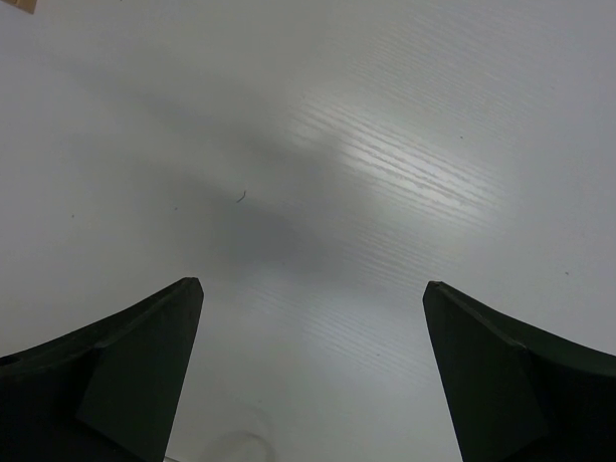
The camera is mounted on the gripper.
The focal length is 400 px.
A string stretched from point 371,130 to point 556,77 would measure 13.0 centimetres.
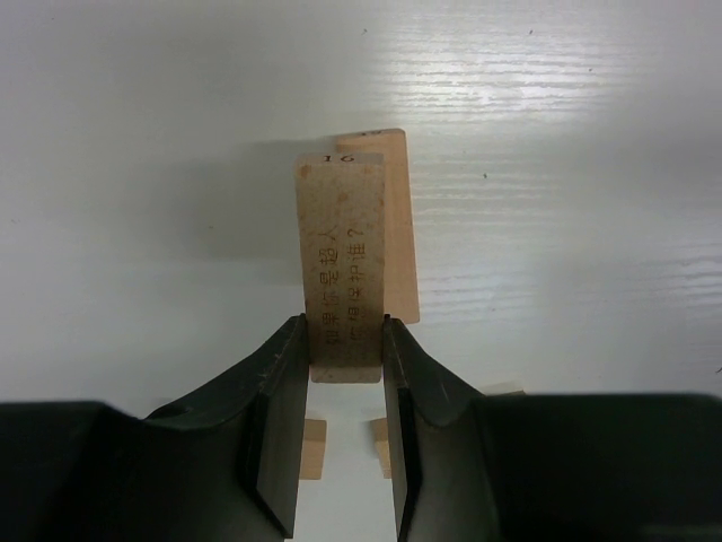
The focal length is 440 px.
A string stretched from point 311,470 to point 503,355 would measure 10.5 centimetres.
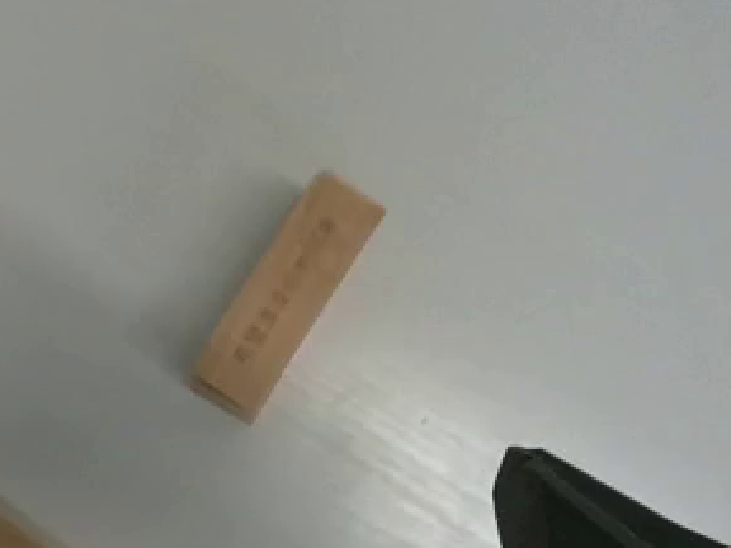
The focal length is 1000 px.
A string stretched from point 204,204 to point 295,343 would measure 7.9 centimetres.
